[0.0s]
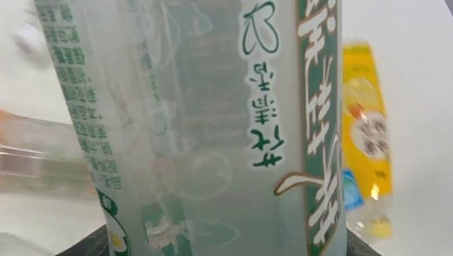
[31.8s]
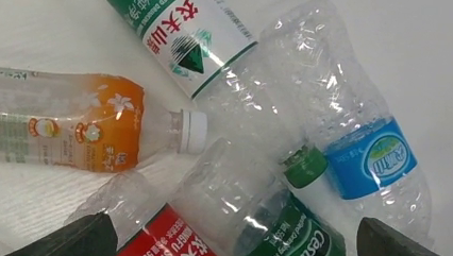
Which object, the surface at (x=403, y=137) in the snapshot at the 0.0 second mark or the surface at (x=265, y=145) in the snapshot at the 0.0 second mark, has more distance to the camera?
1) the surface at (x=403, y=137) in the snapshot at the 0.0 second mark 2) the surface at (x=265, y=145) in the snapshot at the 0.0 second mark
1) the surface at (x=403, y=137) in the snapshot at the 0.0 second mark
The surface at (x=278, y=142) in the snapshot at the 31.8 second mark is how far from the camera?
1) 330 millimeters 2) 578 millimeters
1) 330 millimeters
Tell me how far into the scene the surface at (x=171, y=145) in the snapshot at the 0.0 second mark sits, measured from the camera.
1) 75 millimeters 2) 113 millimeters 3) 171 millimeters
1) 75 millimeters
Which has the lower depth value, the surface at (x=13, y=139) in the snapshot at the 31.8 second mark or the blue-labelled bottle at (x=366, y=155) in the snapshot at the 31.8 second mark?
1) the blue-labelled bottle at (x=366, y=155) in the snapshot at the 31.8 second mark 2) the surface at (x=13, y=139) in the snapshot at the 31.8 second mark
2) the surface at (x=13, y=139) in the snapshot at the 31.8 second mark
